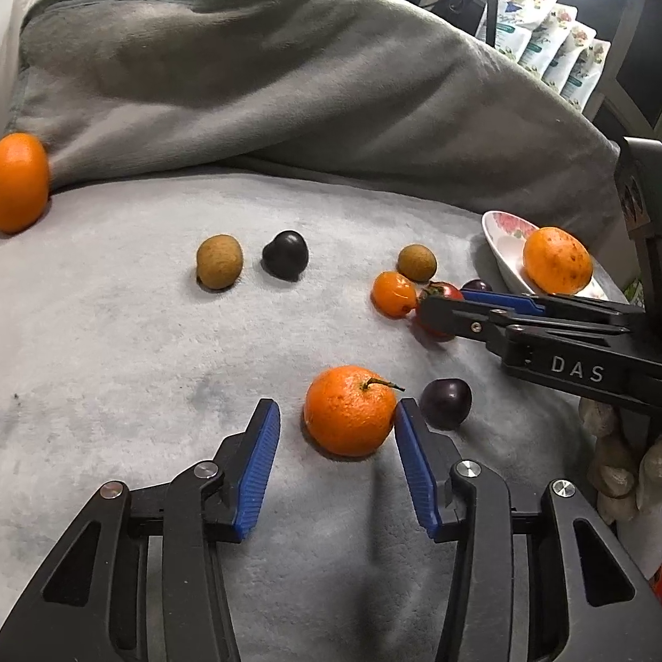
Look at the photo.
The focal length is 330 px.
[request] Suppose the frame gets spun around a half turn. Would the larger orange at (556, 260) then be to the left or right of the small orange fruit at (348, 412)? Return JSON.
[reply] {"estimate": "left"}
[request] If the cherry tomato at (392, 292) were used as a stand-in for the size of the larger orange at (556, 260), would that underestimate or overestimate the size of the larger orange at (556, 260)? Return JSON.
[reply] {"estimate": "underestimate"}
[request] Should I tell someone to clear more table space for the cherry tomato at (392, 292) than for the larger orange at (556, 260)? Return JSON.
[reply] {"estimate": "no"}
[request] In a horizontally flipped copy of this photo, which side of the larger orange at (556, 260) would the cherry tomato at (392, 292) be on: left or right? Return JSON.
[reply] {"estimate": "right"}
[request] Reading the image from its top edge downward, does the cherry tomato at (392, 292) come before the small orange fruit at (348, 412)? Return JSON.
[reply] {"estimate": "yes"}
